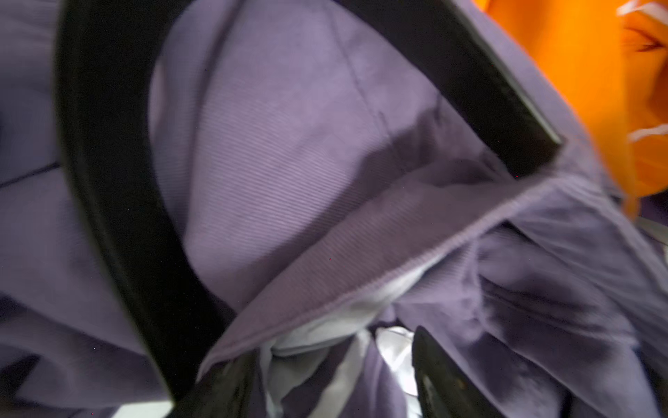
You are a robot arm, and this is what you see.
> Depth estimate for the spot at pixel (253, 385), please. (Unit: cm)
about 8.5 centimeters
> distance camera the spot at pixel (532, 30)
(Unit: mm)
about 130 millimeters
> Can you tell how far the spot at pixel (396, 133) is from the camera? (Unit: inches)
about 3.7 inches
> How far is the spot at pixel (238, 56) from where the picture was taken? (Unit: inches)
about 3.2 inches
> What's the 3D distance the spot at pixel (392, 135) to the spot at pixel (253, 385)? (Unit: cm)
about 10.2 centimeters
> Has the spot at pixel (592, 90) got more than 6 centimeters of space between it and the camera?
yes
